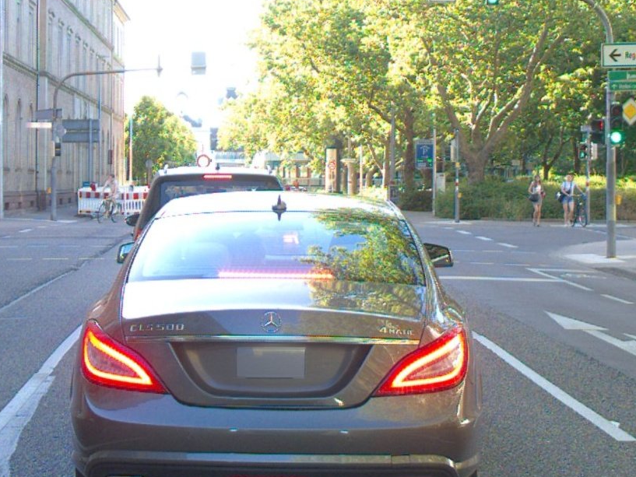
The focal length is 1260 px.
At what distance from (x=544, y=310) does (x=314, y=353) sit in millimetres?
11050

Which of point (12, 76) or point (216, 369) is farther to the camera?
point (12, 76)

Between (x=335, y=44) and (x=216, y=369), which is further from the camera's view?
(x=335, y=44)

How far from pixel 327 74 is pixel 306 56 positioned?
3004 mm

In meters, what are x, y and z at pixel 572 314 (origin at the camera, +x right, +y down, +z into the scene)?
(3.03, 0.86, 15.18)

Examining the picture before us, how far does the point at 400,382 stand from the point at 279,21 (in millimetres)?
66945

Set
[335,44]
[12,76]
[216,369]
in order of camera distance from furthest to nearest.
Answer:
[335,44], [12,76], [216,369]

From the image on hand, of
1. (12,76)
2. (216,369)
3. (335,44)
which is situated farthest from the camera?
(335,44)

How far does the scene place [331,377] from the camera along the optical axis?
5094 mm

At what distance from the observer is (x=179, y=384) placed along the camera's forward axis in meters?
5.01

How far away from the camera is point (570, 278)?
21102 mm

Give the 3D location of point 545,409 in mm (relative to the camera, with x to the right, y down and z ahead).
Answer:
(1537, 1104, 8675)

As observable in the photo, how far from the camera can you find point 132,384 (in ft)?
16.5

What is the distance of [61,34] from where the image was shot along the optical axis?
61.6 meters

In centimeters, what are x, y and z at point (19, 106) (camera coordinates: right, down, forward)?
(-1243, -520, 5175)

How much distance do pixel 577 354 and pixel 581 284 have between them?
8.79m

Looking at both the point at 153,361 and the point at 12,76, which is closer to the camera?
the point at 153,361

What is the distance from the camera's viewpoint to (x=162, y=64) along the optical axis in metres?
47.7

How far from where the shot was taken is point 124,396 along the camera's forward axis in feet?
16.4

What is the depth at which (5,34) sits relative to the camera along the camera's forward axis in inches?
1917

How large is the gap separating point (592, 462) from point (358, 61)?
199 ft

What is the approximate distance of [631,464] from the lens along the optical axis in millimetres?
7038

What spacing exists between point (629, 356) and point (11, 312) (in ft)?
23.3
